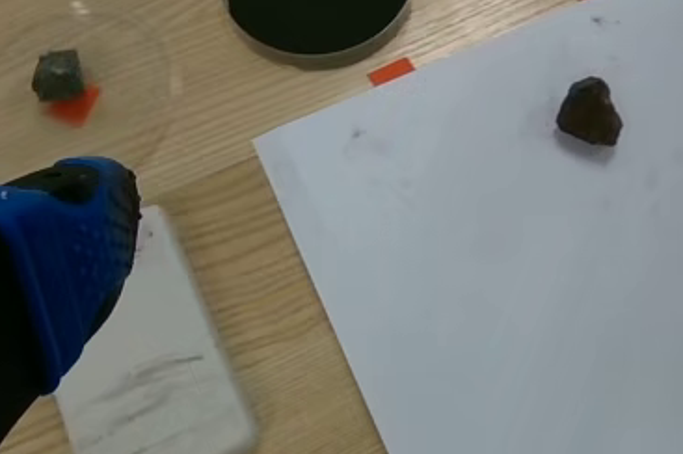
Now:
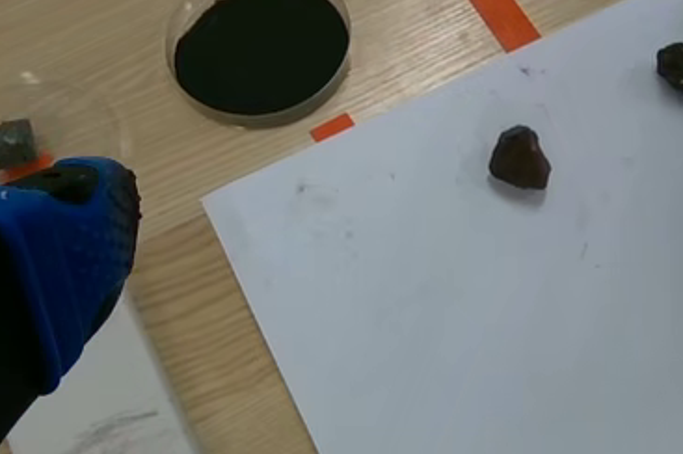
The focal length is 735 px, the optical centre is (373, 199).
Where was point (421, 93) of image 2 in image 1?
[486, 40]
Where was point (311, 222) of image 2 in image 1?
[367, 169]
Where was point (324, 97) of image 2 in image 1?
[384, 40]
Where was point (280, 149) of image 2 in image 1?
[335, 92]
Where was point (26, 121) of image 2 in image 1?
[74, 52]
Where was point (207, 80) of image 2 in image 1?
[261, 18]
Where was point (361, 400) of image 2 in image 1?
[414, 356]
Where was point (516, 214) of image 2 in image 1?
[583, 171]
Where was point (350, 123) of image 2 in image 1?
[410, 68]
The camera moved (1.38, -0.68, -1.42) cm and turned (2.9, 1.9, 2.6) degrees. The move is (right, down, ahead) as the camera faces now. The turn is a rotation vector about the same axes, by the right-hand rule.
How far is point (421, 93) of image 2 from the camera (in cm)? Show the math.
Same point in image 1: (486, 40)
Lens distortion: small
With the camera's turn undone = (486, 40) rotated by (-2.9, -1.9, -2.6) degrees = (454, 75)
Shift in x = 454 - 421 = 33 px
Pixels from centre = 454 - 373 = 81 px
Depth = (focal length * move right - pixels from centre * move ahead) / shift = (735 * 1.38 - 81 * (-1.42)) / 33 = (1014.3 - (-115.02)) / 33 = 1129.32 / 33 = 34.2 cm
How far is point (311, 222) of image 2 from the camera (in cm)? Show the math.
Same point in image 1: (367, 169)
Lens distortion: small
With the camera's turn undone = (367, 169) rotated by (-2.9, -1.9, -2.6) degrees = (342, 207)
Shift in x = 342 - 311 = 31 px
Pixels from centre = 342 - 373 = -31 px
Depth = (focal length * move right - pixels from centre * move ahead) / shift = (735 * 1.38 - (-31) * (-1.42)) / 31 = (1014.3 - 44.02) / 31 = 970.28 / 31 = 31.3 cm
